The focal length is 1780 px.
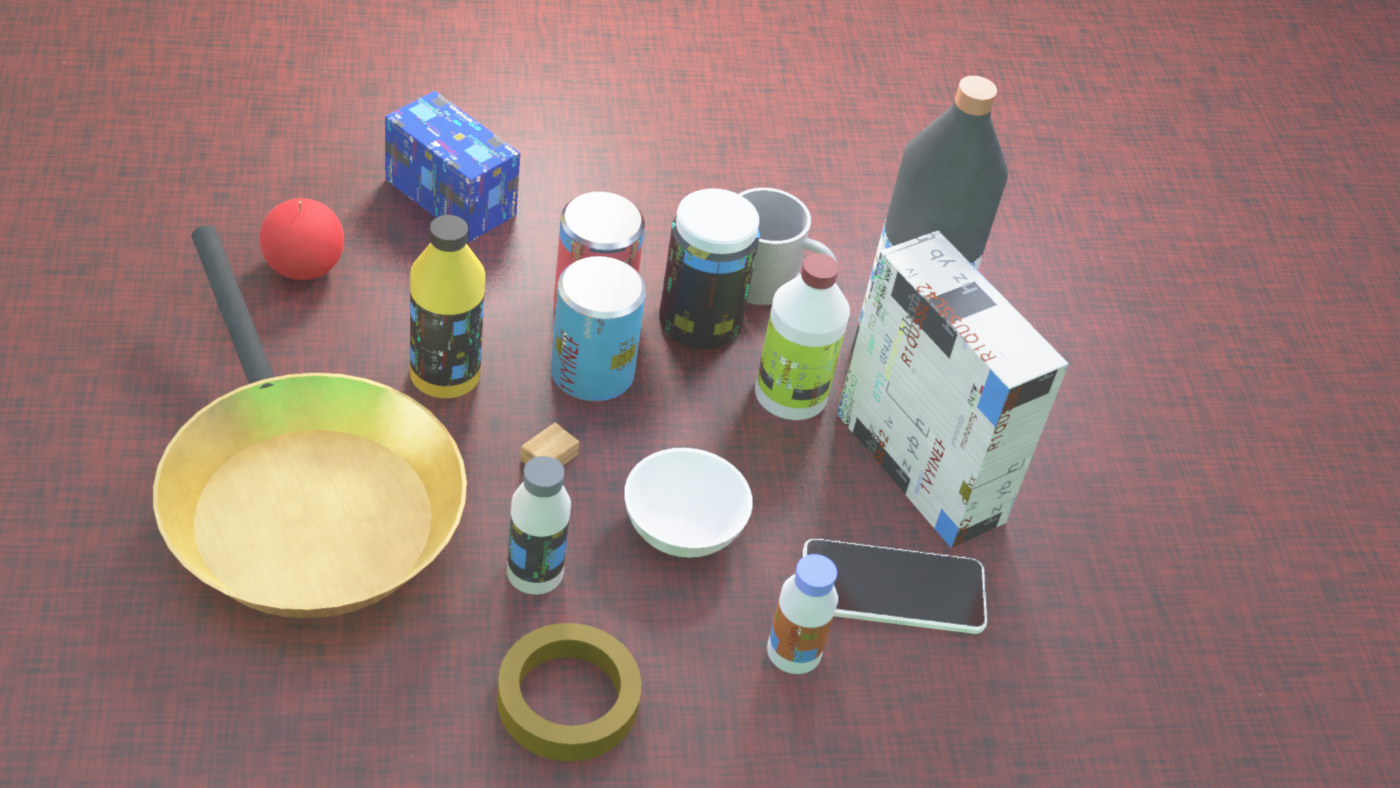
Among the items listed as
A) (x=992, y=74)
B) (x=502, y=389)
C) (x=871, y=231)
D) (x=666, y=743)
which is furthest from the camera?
(x=992, y=74)

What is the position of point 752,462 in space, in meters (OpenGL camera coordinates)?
(0.045, -0.059, -1.525)

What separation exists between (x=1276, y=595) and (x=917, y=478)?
31.8 cm

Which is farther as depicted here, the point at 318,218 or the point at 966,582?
the point at 318,218

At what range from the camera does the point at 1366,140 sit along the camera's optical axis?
195.5cm

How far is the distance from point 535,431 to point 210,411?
26.9cm

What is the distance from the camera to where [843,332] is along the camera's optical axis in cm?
151.0

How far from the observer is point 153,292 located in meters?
1.575

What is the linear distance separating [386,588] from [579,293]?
0.305 metres

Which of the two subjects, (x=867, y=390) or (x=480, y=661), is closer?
(x=480, y=661)

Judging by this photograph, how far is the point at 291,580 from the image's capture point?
137.9 centimetres

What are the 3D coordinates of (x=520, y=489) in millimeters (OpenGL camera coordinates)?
(-136, -72, -1343)

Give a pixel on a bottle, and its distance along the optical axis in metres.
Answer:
[803, 341], 1.494 metres

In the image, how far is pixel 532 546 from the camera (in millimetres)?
1359

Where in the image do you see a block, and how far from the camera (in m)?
(551, 445), 1.484 m

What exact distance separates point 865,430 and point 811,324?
118mm

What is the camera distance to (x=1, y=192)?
1.637m

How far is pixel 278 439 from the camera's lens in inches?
57.99

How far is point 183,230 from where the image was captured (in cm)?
163.2
